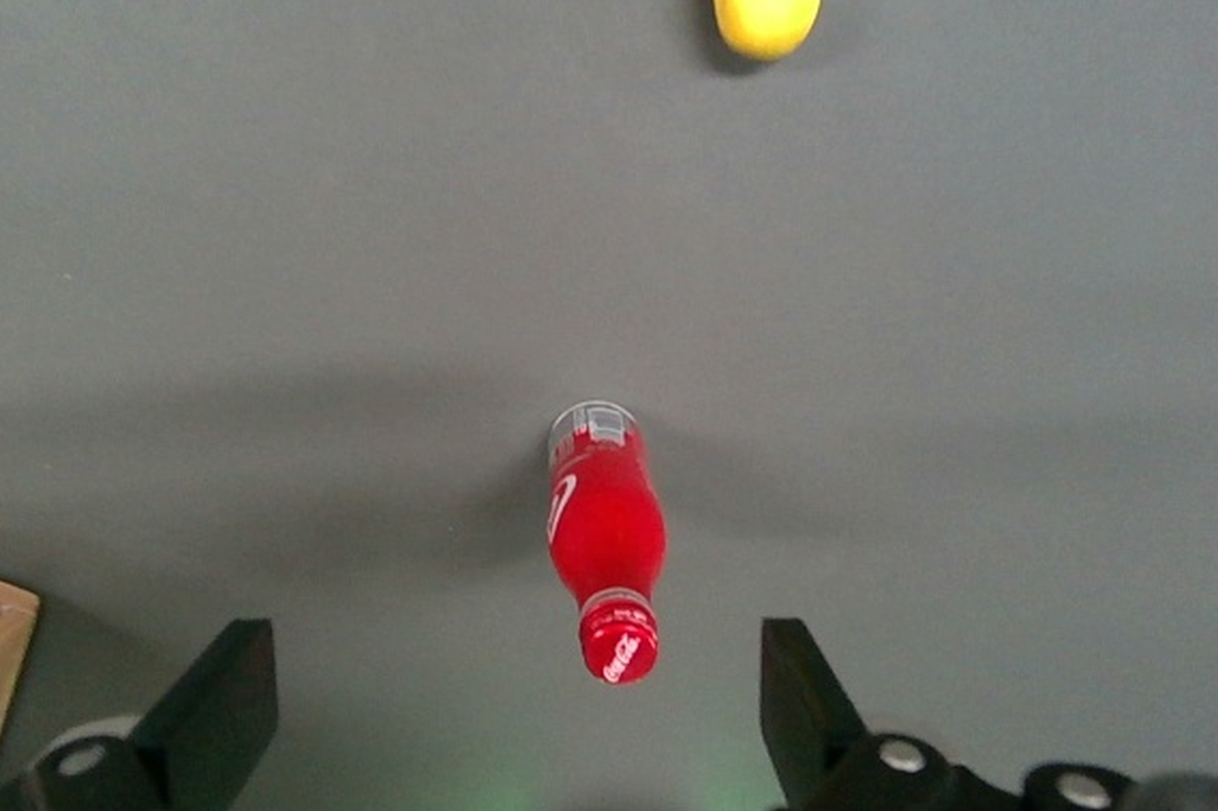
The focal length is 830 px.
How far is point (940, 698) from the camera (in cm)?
51.3
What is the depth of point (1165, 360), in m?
0.457
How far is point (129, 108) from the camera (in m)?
0.396
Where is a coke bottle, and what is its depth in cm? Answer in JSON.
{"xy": [598, 568], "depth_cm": 31.8}
